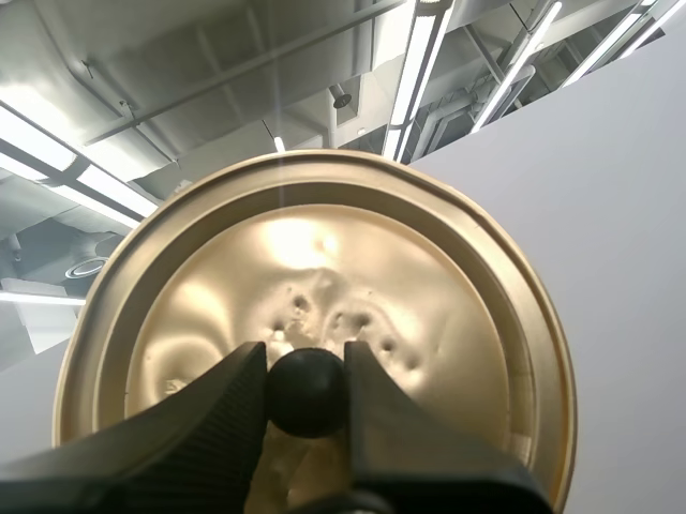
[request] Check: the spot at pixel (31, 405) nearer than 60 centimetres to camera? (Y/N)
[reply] Y
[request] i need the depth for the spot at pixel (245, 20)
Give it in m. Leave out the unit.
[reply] 1.515
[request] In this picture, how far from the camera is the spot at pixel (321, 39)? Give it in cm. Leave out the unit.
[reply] 178.8
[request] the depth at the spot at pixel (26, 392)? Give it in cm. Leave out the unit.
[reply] 36.3
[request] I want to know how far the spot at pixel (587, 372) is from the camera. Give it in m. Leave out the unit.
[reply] 0.355
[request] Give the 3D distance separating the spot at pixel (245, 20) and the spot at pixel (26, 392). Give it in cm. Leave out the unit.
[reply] 151.6
